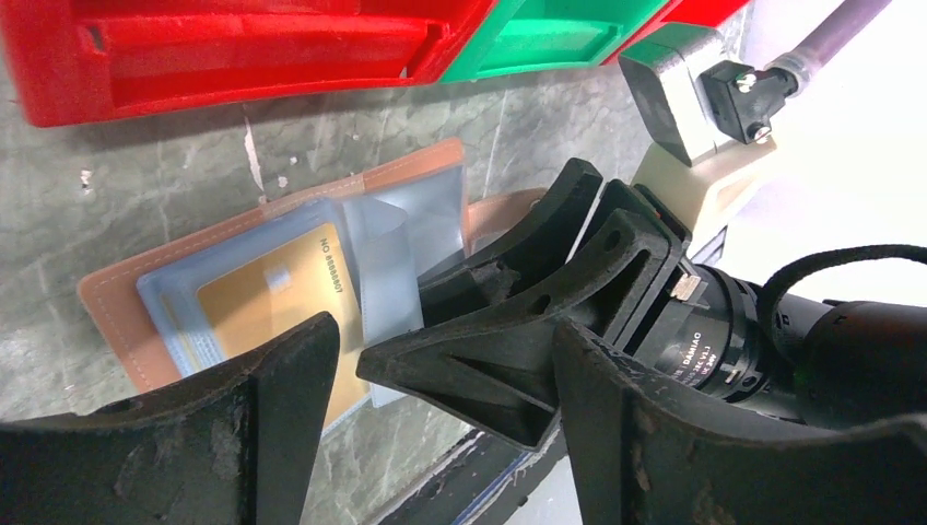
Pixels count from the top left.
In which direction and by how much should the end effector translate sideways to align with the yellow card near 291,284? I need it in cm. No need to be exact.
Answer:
6 cm to the left or so.
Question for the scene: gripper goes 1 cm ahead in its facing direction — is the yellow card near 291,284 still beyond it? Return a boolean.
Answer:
True
